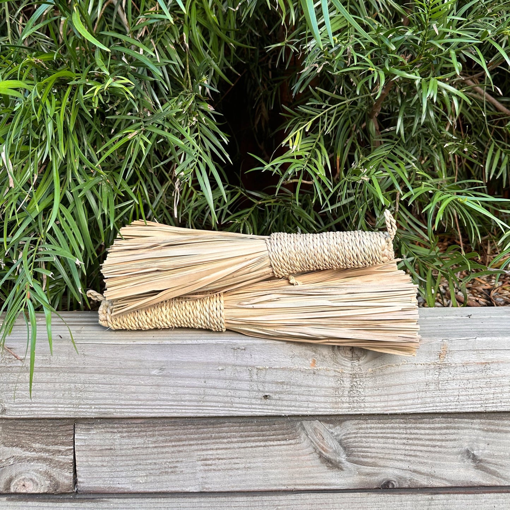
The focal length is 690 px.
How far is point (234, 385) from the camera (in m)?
0.645
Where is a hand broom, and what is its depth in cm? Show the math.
Position in the image: (299, 310)
Edge pixels: (100, 312), (416, 307)
Size in pixels = sqrt((416 - 100)^2 + (312 - 307)^2) = 316 px
Real size ≈ 29.0 cm
Distance from the camera = focal length * real size / size in pixels = 690 * 29.0 / 316 = 63.3 cm
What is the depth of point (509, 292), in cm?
79.3
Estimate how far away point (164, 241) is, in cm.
64.1
